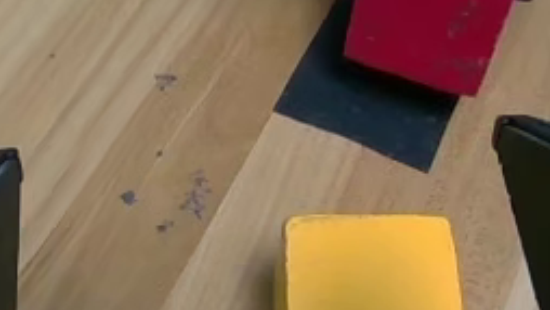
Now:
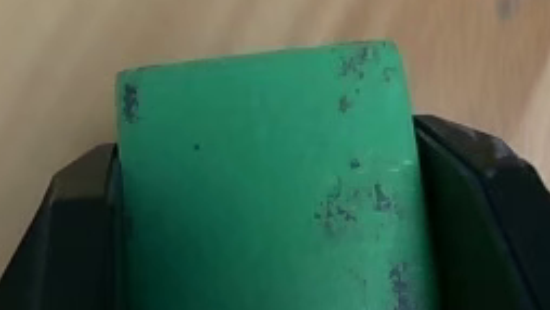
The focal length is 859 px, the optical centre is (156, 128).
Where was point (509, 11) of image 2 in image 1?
[165, 232]
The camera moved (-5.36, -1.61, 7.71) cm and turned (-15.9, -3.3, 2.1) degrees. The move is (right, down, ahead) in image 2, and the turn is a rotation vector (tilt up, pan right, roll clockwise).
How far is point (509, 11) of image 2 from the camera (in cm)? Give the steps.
Match in image 1: (165, 232)
Lens distortion: small
Corrected for the turn = (165, 232) rotated by (15.9, 3.3, -2.1) degrees = (214, -9)
Shift in x = 214 − 509 = -295 px
Pixels from centre = 214 − 156 = 58 px
Depth = (focal length × move right − pixels from centre × move ahead) ÷ shift = (859 × (-5.36) − 58 × 7.71) ÷ (-295) = (-4604.24 − 447.18) ÷ (-295) = -5051.42 ÷ (-295) = 17.1 cm
